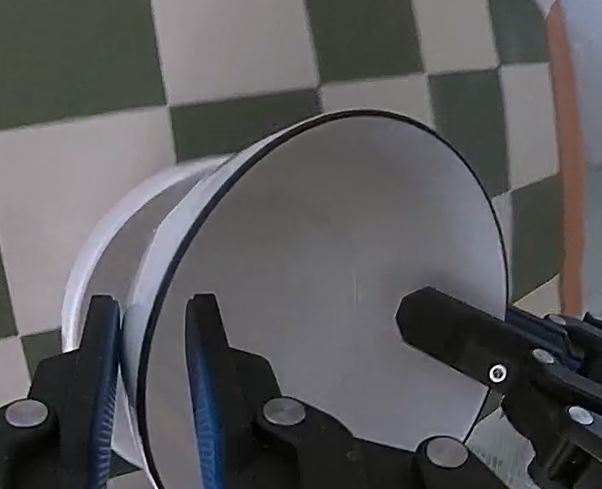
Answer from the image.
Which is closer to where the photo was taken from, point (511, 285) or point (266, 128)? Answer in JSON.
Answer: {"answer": "point (266, 128)"}
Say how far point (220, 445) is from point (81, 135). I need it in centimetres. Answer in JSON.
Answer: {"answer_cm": 16.2}
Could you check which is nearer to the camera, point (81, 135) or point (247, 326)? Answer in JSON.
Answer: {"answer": "point (247, 326)"}
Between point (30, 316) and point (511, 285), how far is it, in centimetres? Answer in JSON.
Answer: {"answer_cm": 32.2}
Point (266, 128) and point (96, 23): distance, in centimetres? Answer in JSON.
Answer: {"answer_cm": 9.2}
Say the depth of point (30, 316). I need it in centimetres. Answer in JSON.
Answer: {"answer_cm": 19.9}
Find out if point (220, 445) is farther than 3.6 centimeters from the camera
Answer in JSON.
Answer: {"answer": true}
